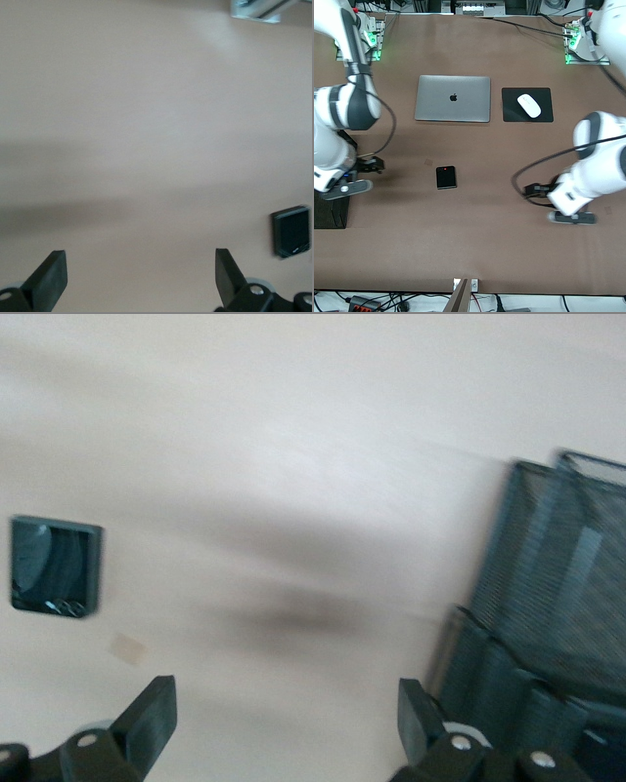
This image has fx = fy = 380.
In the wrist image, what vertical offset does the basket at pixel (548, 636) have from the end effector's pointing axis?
In end-effector coordinates, the vertical delta from the gripper's pointing axis to the basket at pixel (548, 636) is 0.4 cm up.
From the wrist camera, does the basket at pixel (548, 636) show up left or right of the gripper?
Measured against the claw, the basket at pixel (548, 636) lies right.
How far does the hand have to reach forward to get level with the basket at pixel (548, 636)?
The fingertips would draw even with the basket at pixel (548, 636) after a forward move of 5.0 cm.
